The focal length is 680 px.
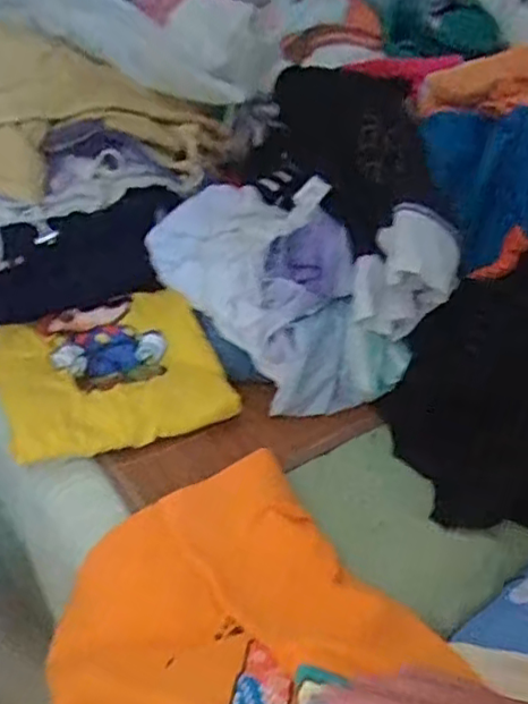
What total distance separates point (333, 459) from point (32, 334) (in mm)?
328

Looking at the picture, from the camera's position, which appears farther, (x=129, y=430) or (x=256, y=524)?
(x=129, y=430)

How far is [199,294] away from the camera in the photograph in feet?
2.371

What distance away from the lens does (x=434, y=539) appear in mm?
577

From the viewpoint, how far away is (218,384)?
2.238 ft

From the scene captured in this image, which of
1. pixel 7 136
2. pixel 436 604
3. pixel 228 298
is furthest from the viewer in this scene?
pixel 228 298

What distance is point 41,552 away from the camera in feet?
2.137

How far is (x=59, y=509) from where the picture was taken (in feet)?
1.949

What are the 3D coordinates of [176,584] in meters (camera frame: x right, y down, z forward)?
(-0.070, 0.185, 0.525)

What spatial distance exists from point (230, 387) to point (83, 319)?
0.173 m

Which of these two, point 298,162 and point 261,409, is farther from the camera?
point 298,162

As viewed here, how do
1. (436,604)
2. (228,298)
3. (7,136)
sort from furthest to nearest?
(228,298), (7,136), (436,604)

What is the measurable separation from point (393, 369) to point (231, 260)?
0.197 m

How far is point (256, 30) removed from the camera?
2.493 ft

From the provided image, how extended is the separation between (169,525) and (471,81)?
672 mm

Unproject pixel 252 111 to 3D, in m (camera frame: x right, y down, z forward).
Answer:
(-0.012, -0.265, 0.812)

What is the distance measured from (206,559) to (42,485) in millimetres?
168

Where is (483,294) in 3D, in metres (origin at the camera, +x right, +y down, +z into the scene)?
(0.222, -0.056, 0.700)

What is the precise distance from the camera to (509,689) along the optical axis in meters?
0.441

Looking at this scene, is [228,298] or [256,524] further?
[228,298]

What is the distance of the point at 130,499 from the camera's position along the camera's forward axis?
60.1cm

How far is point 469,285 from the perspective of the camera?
69.5cm

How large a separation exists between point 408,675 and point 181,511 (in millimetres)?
269
